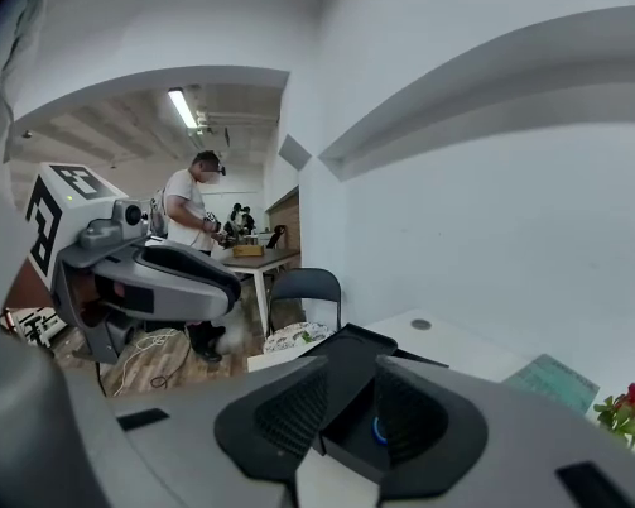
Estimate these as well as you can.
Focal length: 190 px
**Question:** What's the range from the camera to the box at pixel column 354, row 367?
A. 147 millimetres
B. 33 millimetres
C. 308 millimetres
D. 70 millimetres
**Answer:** C

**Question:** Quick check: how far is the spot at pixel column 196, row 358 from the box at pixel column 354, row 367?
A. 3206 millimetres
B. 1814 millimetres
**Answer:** B

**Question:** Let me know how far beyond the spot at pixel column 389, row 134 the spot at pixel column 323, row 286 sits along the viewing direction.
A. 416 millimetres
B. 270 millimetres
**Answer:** A

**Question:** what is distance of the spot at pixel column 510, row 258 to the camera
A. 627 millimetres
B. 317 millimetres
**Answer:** B

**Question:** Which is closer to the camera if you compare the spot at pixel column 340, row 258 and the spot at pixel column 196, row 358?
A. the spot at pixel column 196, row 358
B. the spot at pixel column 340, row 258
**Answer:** B

